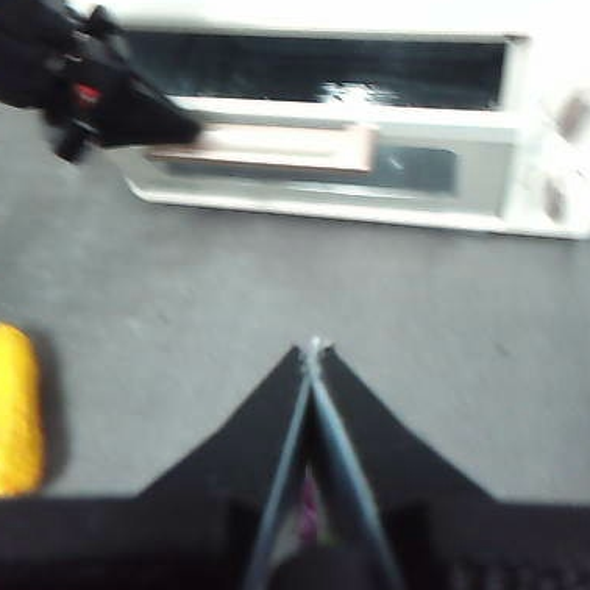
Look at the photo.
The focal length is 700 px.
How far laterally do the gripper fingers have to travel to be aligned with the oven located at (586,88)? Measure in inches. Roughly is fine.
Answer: 6 in right
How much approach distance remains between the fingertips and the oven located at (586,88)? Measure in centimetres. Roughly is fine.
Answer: around 30 cm
